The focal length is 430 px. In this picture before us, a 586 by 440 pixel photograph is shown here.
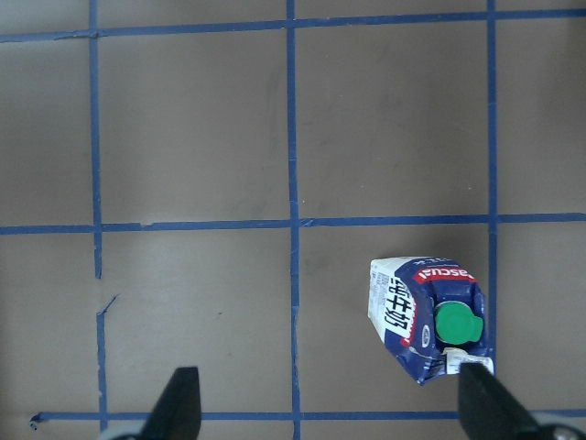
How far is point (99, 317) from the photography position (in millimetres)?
535

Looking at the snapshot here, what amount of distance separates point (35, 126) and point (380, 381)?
1.744 ft

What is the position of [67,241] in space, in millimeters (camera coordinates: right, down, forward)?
(-285, 27, 533)

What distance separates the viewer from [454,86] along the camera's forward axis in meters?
0.51

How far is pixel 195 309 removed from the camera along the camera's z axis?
529 mm

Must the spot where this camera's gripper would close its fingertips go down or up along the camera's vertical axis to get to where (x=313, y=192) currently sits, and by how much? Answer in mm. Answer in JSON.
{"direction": "up", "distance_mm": 91}

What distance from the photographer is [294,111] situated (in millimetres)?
515

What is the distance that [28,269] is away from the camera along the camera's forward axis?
0.54 meters

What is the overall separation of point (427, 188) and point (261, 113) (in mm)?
220

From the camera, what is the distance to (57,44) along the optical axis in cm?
52.3

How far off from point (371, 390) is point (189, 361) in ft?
0.75

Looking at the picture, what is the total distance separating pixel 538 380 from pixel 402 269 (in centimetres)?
27.2

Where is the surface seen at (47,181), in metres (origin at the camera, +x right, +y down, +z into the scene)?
(-0.309, -0.049, 0.531)

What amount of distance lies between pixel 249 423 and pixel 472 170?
412 mm

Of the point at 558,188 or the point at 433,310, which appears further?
the point at 558,188

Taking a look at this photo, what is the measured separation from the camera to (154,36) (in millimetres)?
518

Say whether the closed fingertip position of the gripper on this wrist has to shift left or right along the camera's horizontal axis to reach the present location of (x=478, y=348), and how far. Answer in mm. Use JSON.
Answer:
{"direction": "right", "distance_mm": 128}

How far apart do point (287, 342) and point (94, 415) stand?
0.26m

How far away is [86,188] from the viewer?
52.9 cm

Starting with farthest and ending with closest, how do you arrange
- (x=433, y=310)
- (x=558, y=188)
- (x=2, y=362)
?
(x=2, y=362)
(x=558, y=188)
(x=433, y=310)

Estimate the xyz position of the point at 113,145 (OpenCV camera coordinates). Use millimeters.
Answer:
(-224, -92, 526)

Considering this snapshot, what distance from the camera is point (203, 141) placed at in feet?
1.71

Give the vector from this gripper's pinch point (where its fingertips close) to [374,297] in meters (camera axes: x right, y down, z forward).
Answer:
(0.077, 0.028, 0.312)

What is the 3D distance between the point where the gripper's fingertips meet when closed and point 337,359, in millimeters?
384

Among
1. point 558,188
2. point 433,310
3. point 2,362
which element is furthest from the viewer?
point 2,362

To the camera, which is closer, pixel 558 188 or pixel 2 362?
pixel 558 188

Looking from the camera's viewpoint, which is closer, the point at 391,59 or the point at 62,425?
the point at 391,59
